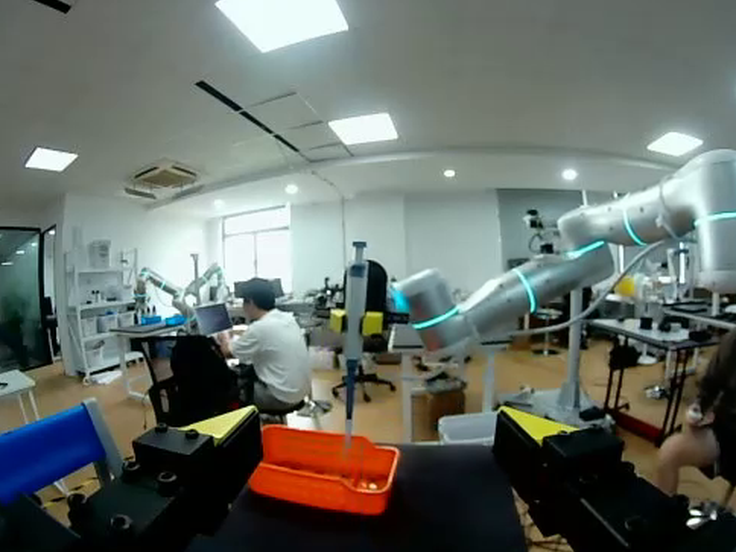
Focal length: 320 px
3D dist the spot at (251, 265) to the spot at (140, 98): 4.3 m
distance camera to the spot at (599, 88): 1.8 m
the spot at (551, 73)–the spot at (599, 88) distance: 0.5 m
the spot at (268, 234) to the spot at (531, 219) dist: 4.8 m
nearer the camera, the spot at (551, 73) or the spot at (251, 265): the spot at (551, 73)
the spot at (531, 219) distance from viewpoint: 2.0 m
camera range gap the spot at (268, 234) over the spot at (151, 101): 3.9 m
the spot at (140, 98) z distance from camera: 1.7 m
